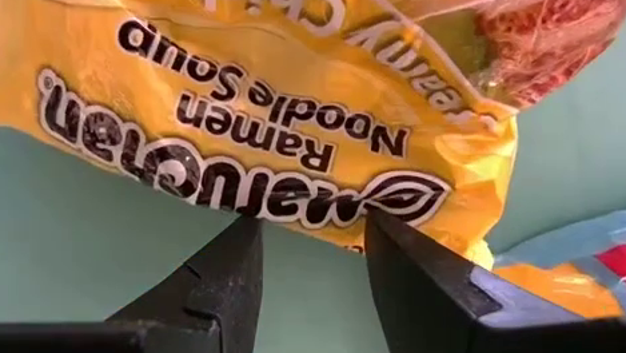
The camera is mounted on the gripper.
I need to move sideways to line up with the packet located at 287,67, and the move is 0.010 metres to the left.
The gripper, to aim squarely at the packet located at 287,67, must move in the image up.
